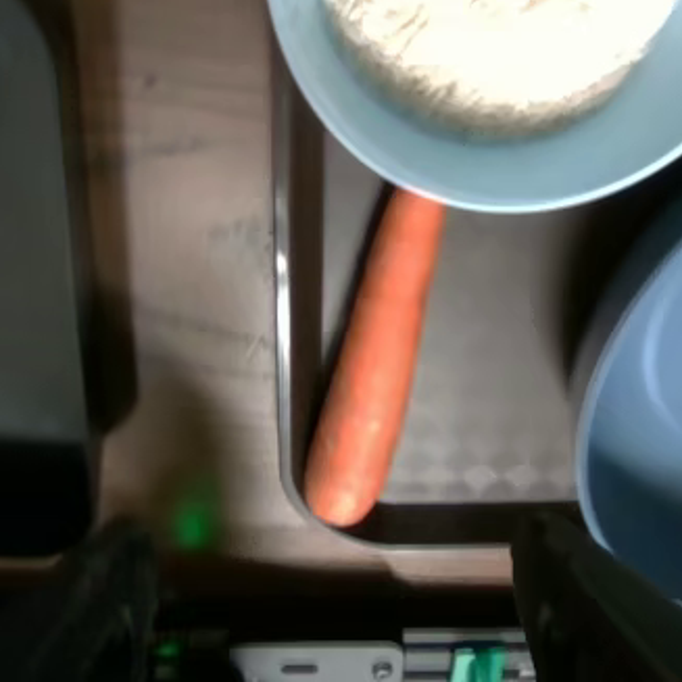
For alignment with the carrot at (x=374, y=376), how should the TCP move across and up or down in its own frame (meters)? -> 0.013m to the right / 0.045m down
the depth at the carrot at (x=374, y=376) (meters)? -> About 0.221m
